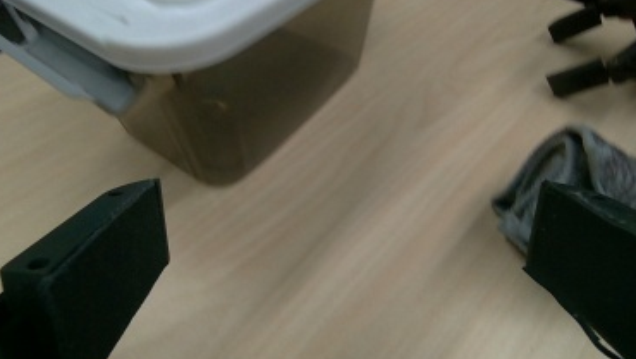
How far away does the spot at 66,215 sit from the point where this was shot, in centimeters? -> Its depth is about 25.4 cm.
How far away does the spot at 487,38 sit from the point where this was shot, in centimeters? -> Its depth is about 38.6 cm.
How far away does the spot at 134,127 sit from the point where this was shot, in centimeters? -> Its depth is about 27.5 cm.
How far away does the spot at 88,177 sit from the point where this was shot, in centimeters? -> Its depth is about 27.3 cm.
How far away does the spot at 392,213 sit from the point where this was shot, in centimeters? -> Its depth is about 25.9 cm.
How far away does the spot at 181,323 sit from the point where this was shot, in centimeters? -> Its depth is about 21.3 cm.
